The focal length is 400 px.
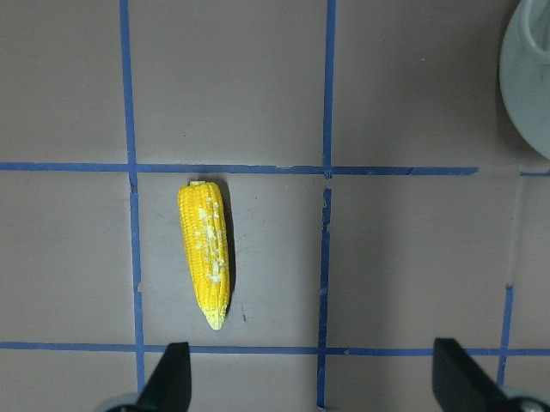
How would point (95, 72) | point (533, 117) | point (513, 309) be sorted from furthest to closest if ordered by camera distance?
1. point (513, 309)
2. point (95, 72)
3. point (533, 117)

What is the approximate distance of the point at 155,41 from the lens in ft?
1.524

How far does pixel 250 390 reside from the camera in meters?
0.536

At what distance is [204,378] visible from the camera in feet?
1.751

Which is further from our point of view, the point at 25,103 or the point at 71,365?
the point at 71,365

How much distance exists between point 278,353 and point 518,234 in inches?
13.49

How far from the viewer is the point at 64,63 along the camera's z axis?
1.538 ft

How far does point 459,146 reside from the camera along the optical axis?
1.580 ft

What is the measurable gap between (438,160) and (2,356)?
62.4 centimetres

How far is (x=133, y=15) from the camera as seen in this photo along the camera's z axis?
0.460 meters

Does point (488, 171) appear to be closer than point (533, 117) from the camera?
No

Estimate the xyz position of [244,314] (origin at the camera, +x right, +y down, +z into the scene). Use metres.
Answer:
(-0.045, 0.143, 0.519)

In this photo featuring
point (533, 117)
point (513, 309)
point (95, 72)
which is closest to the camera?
point (533, 117)

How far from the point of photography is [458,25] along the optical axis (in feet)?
1.506

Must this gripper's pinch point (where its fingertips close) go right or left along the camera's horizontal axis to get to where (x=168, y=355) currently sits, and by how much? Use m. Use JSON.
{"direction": "left", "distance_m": 0.049}

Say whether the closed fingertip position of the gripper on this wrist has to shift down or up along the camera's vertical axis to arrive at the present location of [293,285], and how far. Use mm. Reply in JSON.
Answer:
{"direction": "down", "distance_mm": 45}

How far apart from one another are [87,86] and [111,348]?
0.337m

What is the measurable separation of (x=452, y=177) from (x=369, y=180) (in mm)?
101

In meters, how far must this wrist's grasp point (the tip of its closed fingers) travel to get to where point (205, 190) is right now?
0.327

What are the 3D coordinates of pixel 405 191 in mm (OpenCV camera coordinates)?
(156, -17, 491)

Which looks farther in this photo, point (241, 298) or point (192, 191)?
point (241, 298)

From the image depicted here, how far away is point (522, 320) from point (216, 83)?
49.3 cm

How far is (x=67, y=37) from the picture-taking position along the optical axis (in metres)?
0.464

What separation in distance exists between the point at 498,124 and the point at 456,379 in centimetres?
43.6

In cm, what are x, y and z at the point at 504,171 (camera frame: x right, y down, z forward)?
(27.6, -4.2, 48.6)

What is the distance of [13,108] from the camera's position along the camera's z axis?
0.477 metres

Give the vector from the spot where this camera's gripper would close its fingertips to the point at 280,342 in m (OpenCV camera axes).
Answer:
(-0.010, 0.123, 0.364)
